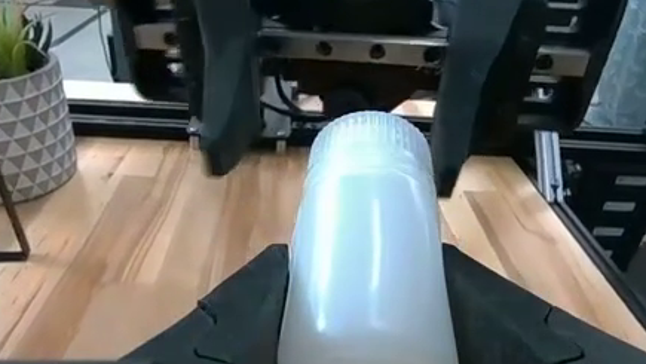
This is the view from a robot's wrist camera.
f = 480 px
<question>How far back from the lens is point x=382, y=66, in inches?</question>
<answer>7.5 in</answer>
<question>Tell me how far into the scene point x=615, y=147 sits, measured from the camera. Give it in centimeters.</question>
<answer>65.2 cm</answer>
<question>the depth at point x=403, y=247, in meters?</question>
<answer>0.094 m</answer>
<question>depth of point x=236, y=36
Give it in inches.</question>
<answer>6.3 in</answer>
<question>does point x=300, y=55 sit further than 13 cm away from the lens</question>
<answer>yep</answer>
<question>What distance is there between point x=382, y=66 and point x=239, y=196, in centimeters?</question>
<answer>35.6 cm</answer>
